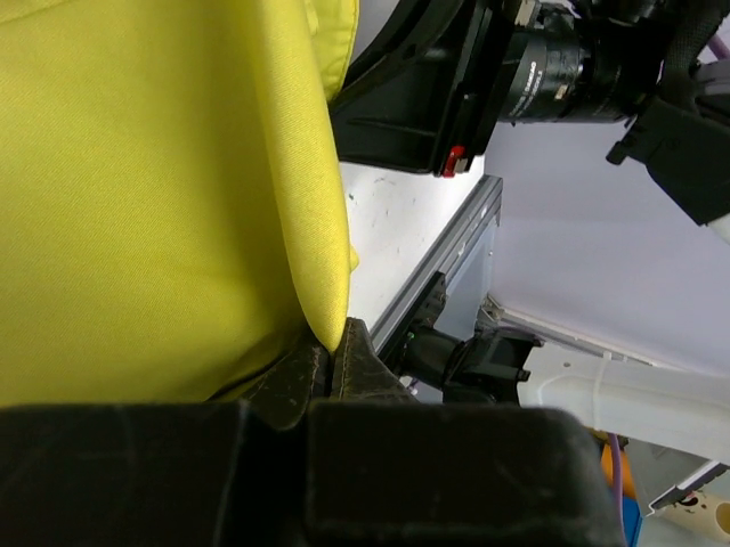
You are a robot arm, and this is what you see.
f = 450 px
Query: what is distance between the spot at (688, 147) and the plain yellow fabric at (172, 205)
Report lengths in cm. Tell me briefly.
Result: Looks like 24 centimetres.
Query: Is the camera closer to the spot at (335, 478) than to the plain yellow fabric at (172, 205)?
Result: Yep.
Query: What's the camera depth reading for the spot at (692, 95) (cm)? Tell me briefly.
Result: Roughly 21 centimetres from the viewpoint.
Query: As seen in the photo, which lies farther from the camera: the spot at (688, 147) or the spot at (204, 199)? Tell me briefly.
Result: I think the spot at (688, 147).
Query: Judging from the image, how far is the spot at (532, 393) from the spot at (692, 95) (cm)? Tell me briefly.
Result: 28 centimetres
